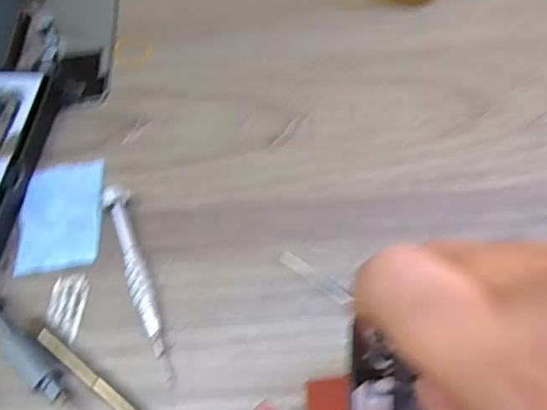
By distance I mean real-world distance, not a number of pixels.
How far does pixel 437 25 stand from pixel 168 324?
0.917 feet

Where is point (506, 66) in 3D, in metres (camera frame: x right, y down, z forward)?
(0.163, -0.097, 0.340)

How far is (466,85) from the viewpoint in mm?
342

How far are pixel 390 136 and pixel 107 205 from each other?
0.624ft

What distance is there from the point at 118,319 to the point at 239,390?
3.38 inches

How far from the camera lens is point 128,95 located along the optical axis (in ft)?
1.28

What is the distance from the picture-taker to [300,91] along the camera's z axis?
0.36 meters

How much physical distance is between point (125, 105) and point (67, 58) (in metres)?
0.09

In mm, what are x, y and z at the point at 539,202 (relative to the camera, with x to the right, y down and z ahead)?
(165, -1, 300)

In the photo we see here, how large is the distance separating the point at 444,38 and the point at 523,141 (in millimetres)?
99

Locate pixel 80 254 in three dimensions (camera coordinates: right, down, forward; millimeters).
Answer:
(-123, 32, 342)

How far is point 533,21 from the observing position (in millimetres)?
349

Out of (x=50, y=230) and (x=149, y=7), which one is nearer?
(x=50, y=230)

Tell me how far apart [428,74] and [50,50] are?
295mm

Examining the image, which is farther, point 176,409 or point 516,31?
point 516,31

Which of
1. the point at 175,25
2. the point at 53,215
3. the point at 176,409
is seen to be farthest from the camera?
the point at 175,25

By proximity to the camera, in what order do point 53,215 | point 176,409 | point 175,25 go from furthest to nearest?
1. point 175,25
2. point 53,215
3. point 176,409

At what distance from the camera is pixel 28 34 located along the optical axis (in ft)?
1.40

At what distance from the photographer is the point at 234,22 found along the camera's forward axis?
411 mm

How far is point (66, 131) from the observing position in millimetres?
383

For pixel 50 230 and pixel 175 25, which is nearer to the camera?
pixel 50 230

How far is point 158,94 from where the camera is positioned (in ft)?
1.27

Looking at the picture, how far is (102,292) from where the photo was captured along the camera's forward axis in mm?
327
